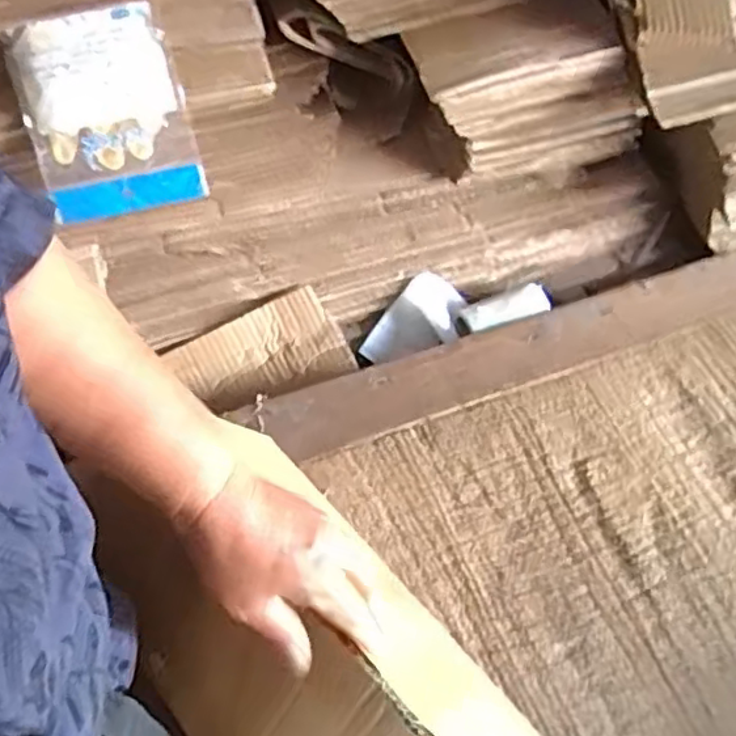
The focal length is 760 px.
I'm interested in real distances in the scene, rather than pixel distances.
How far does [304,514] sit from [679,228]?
27.83 inches

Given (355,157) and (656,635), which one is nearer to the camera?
(656,635)

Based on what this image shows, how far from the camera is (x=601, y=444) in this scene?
2.559 ft

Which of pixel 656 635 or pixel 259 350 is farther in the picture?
pixel 259 350

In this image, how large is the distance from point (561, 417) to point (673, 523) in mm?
150

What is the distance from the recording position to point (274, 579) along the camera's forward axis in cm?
40.9

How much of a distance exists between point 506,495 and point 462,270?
0.937ft

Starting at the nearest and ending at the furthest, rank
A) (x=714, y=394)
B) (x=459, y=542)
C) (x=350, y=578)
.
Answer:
1. (x=350, y=578)
2. (x=459, y=542)
3. (x=714, y=394)

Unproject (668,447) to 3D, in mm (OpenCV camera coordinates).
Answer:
(308, 81, 777)

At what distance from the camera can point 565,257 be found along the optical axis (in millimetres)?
933

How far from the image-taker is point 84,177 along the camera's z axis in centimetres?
69.5

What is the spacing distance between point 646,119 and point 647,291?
19.4 cm

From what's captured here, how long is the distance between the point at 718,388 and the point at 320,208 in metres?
0.473

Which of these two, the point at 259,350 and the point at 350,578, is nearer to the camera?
the point at 350,578

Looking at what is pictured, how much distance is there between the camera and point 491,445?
778 mm

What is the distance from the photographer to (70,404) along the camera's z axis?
377mm

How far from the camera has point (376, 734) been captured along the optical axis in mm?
461

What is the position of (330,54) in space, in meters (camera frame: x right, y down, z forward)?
(-0.037, -0.314, 0.756)

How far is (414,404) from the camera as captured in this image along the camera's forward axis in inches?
31.79

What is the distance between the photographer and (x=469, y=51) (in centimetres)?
72.9

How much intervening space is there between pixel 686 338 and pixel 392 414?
0.346 m

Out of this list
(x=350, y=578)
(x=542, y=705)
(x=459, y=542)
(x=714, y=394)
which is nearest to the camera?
(x=350, y=578)

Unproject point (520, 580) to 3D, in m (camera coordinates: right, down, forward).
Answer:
(0.141, 0.197, 0.699)
